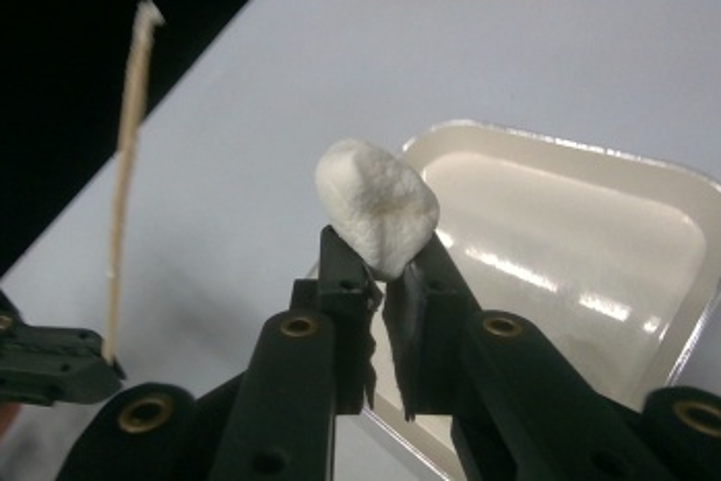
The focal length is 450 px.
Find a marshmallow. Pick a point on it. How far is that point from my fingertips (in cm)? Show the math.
Where the fingertips would meet: at (365, 259), depth ≈ 11.2 cm
Marshmallow: at (381, 205), depth ≈ 9.3 cm
Ahead = object depth − fingertip depth = 9.3 − 11.2 = -1.9 cm
Right of the fingertips ≈ 0.2 cm
Down from the fingertips ≈ -1.2 cm
Distance = √(ahead² + right² + down²) = √((-1.9)² + 0.2² + (-1.2)²) = 2.3 cm
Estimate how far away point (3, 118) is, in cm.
66.9
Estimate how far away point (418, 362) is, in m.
0.080
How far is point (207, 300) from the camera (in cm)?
28.8
